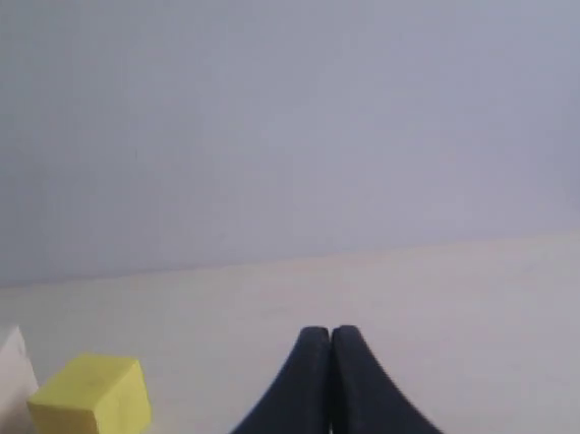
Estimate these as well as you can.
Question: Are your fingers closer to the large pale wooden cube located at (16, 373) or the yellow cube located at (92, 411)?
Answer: The yellow cube

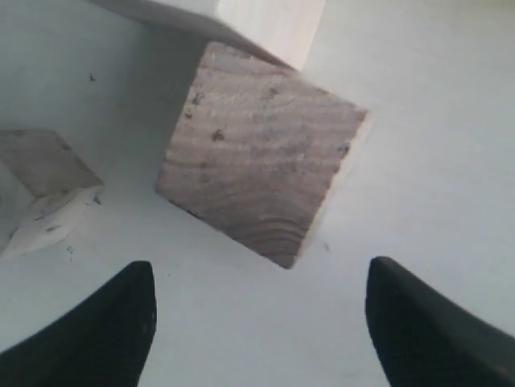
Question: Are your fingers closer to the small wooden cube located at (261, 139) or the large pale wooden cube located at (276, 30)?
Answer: The small wooden cube

